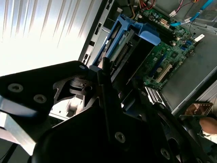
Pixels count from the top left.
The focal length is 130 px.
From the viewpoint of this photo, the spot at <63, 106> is 63.3 centimetres away.
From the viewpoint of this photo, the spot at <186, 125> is 65.1 centimetres away.
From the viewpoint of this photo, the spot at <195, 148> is 9.1 centimetres away.
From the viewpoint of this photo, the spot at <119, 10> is 29.2 centimetres away.
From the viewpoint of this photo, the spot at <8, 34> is 46.4 centimetres away.
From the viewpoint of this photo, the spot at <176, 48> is 47.5 centimetres away.
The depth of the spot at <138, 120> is 8.8 centimetres.
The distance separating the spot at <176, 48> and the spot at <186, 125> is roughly 40.4 centimetres.
